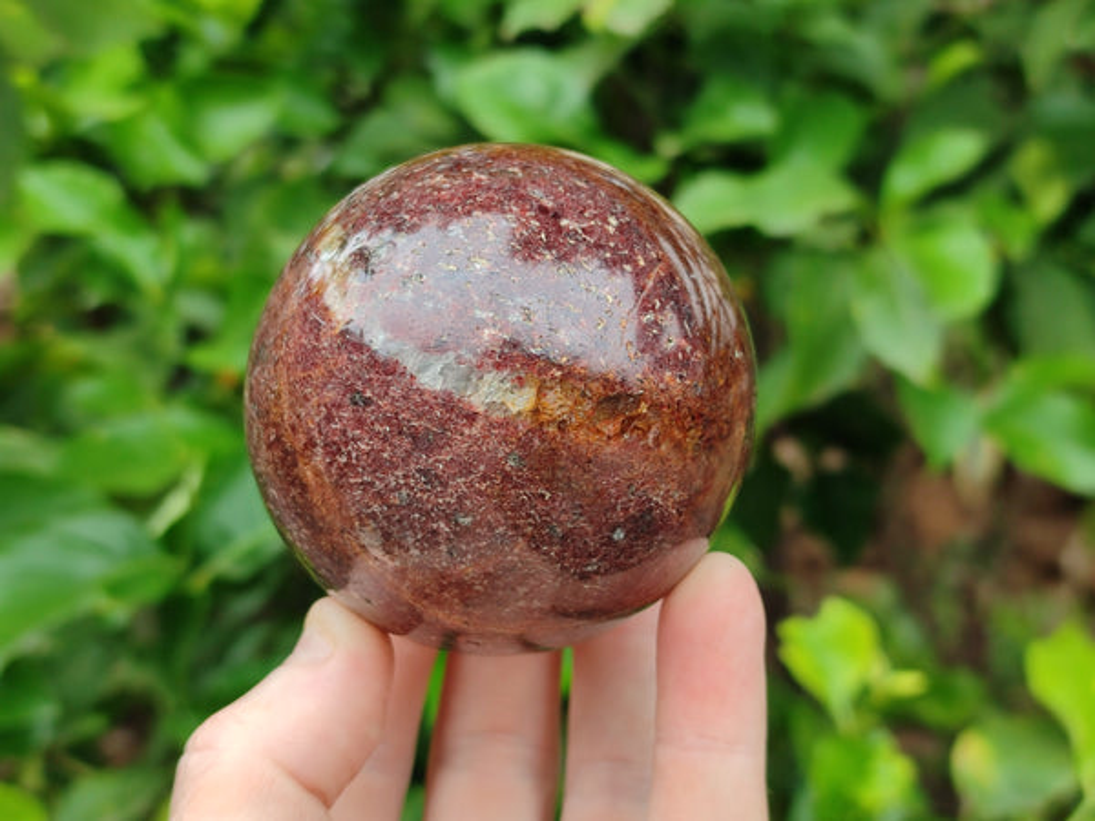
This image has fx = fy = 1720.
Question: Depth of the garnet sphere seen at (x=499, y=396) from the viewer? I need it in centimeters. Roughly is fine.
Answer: 23cm

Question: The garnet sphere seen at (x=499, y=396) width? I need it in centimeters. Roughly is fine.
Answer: 7cm

